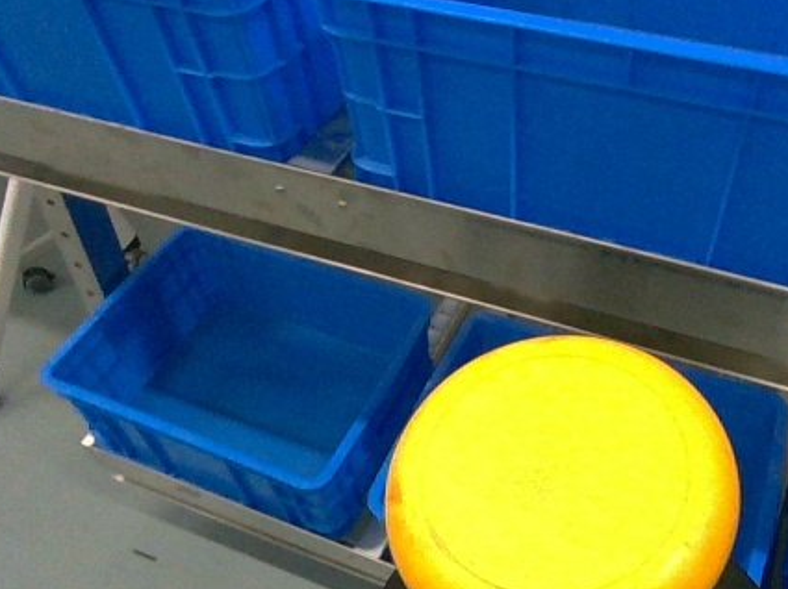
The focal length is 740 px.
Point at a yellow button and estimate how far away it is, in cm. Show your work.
Location: (564, 489)
Edge pixels: (388, 502), (738, 502)
Size in the image = 738 − 388 = 350 px
True size ≈ 3.6 cm
Depth = focal length × true size / size in the image = 740 × 3.6 / 350 = 7.6 cm
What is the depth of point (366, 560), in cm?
93.4
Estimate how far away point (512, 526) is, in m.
0.07
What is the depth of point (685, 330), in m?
0.52
